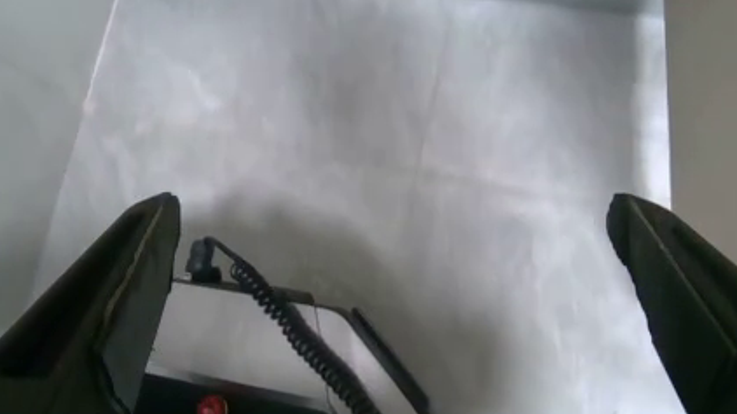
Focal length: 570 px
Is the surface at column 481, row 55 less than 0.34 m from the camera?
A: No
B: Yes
A

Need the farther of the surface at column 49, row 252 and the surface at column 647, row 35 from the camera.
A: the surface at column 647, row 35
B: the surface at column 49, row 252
B

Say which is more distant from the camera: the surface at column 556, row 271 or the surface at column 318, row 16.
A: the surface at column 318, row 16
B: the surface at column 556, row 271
A

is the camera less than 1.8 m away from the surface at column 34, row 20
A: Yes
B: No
A

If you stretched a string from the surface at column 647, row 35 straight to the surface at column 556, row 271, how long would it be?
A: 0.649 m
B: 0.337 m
B

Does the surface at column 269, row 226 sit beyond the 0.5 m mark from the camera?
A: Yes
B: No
A

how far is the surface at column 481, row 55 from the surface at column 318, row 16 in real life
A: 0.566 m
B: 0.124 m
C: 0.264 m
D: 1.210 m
C

